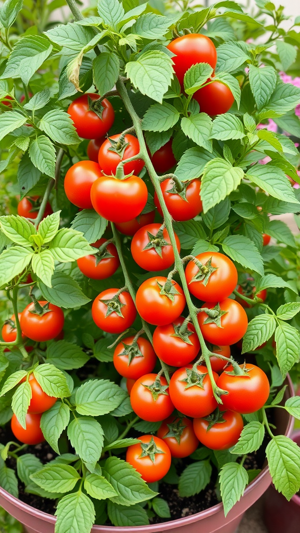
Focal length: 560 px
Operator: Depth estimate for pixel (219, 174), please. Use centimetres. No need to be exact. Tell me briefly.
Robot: The camera is separated from pixel (219, 174) by 44 cm.
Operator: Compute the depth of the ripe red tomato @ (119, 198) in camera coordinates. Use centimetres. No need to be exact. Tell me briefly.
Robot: The ripe red tomato @ (119, 198) is at a depth of 44 cm.
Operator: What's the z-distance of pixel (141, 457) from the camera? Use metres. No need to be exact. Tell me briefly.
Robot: The z-distance from the camera to pixel (141, 457) is 0.52 m.
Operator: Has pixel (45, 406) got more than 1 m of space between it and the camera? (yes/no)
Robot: no
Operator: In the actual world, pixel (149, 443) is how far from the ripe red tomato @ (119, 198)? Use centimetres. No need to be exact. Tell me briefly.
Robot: The straight-line distance between pixel (149, 443) and the ripe red tomato @ (119, 198) is 23 cm.
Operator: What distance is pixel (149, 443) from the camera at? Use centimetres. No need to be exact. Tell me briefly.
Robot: Relative to the camera, pixel (149, 443) sits at a depth of 52 cm.
